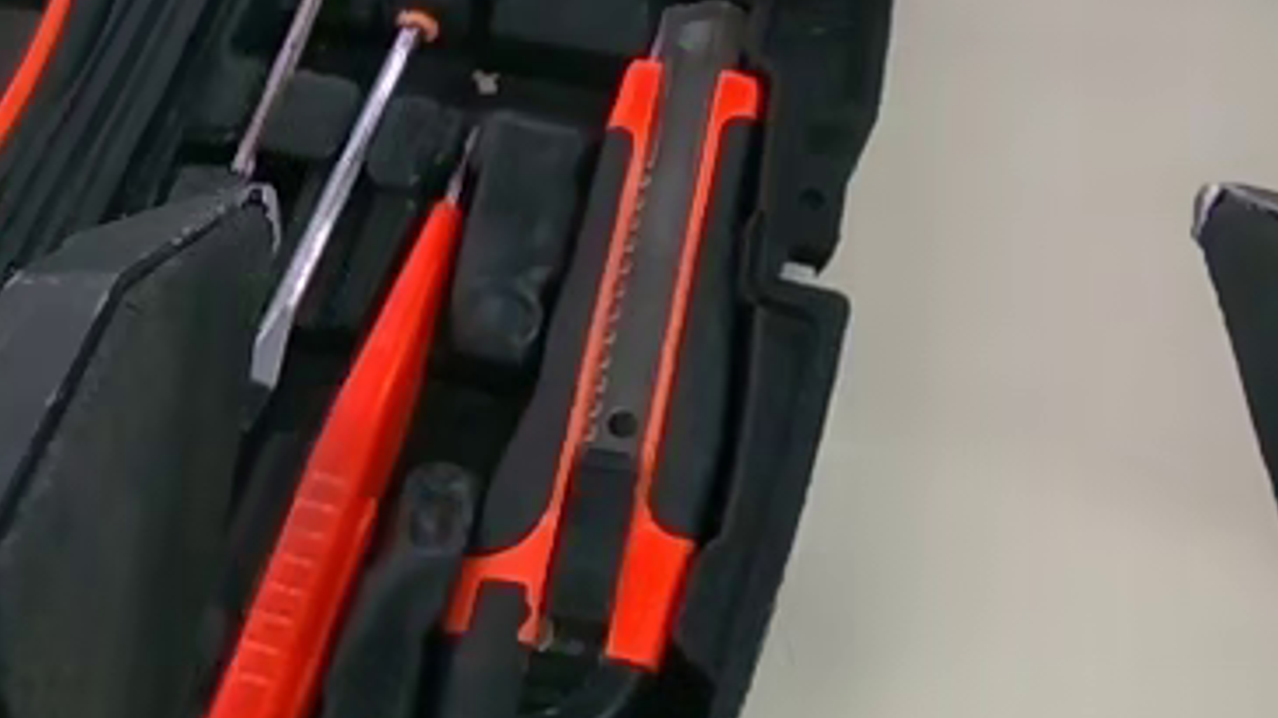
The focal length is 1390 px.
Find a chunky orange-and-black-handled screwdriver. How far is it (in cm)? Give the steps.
Pixel: (596, 509)
Edges: (542, 364), (725, 422)
Apparent span = √((725 - 542)² + (422 - 364)²) = 192 px
Physical span ≈ 3.4 cm
Distance = focal length × physical span / apparent span = 1390 × 3.4 / 192 = 24.6 cm
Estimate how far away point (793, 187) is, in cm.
25.9
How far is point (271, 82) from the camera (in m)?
0.280
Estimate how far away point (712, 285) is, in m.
0.253
